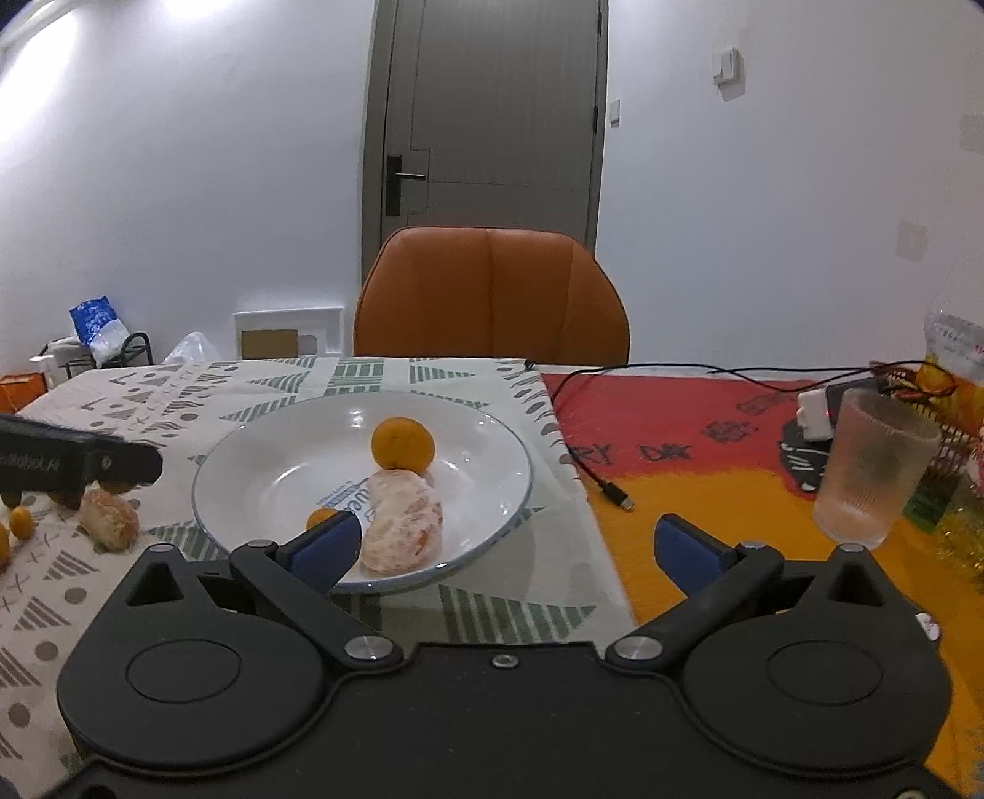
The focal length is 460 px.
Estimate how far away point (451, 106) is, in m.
1.427
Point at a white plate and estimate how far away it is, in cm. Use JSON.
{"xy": [305, 456], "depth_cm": 31.2}
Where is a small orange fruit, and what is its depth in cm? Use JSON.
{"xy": [401, 442], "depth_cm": 29.2}
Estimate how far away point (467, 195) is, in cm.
157.4
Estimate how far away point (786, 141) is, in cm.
65.1
